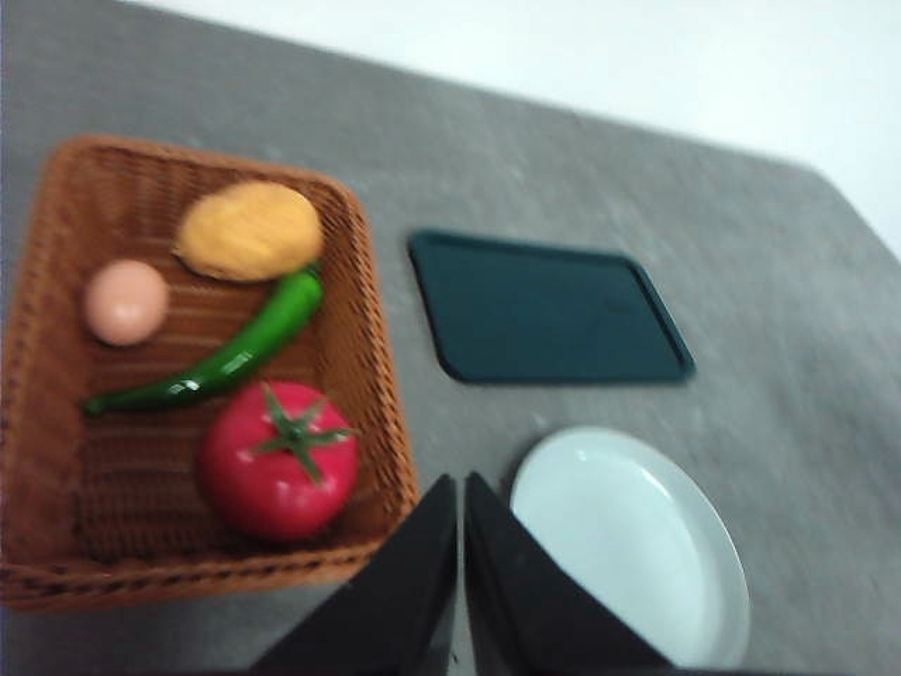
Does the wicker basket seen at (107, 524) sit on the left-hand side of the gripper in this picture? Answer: yes
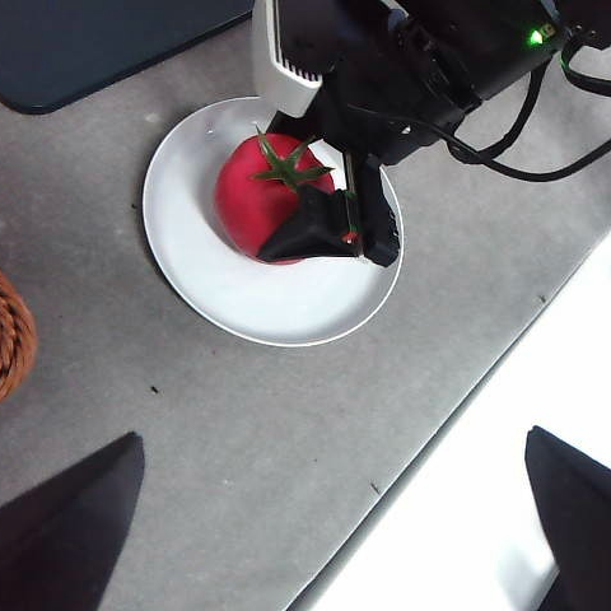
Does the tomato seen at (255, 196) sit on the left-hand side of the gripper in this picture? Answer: yes
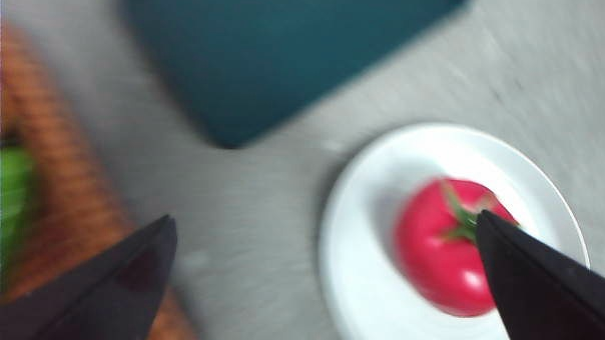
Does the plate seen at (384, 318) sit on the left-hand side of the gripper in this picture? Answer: no
